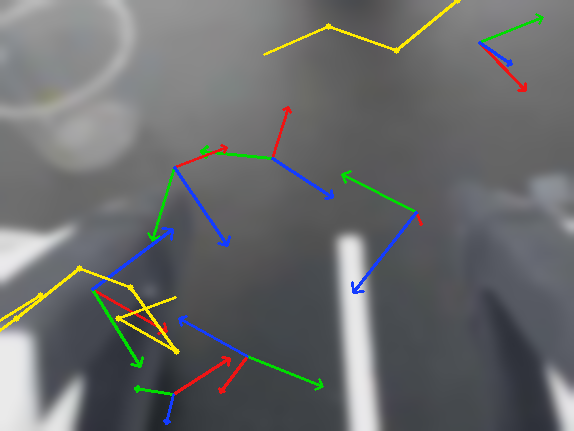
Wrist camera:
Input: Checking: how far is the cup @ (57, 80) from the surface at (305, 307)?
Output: about 8.2 inches
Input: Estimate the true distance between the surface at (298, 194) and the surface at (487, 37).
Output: about 5.9 inches
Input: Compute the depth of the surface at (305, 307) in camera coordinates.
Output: about 17.5 inches
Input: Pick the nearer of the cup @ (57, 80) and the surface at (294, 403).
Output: the surface at (294, 403)
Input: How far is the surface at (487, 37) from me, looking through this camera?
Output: about 20.6 inches
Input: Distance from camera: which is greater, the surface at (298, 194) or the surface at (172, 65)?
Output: the surface at (172, 65)
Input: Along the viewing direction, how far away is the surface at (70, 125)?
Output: about 18.9 inches
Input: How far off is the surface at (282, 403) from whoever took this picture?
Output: about 16.4 inches
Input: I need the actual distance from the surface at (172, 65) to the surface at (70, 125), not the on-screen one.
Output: about 3.9 inches
